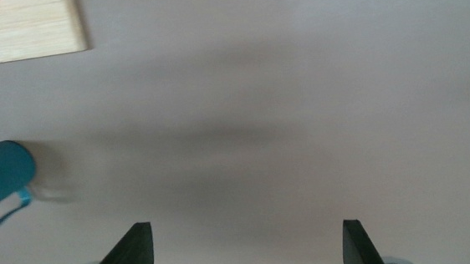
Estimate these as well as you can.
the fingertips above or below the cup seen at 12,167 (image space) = below
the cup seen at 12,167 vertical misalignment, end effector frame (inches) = down 2.1
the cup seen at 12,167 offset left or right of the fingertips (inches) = left 13.4
